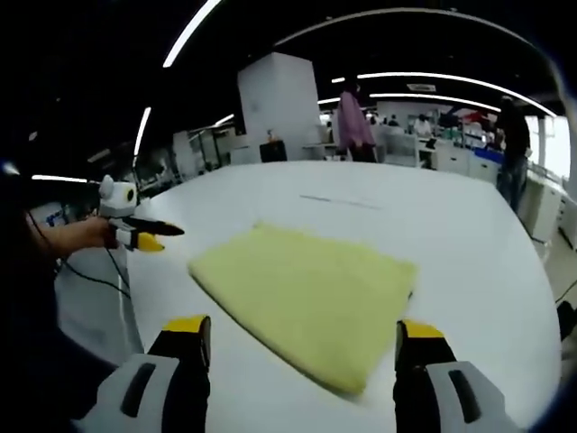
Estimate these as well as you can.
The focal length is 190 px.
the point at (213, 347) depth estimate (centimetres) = 19.8
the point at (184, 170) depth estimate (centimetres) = 430.9
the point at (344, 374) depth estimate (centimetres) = 15.1
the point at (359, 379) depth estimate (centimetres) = 14.3
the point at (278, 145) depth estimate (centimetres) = 262.2
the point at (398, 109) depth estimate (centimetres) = 404.9
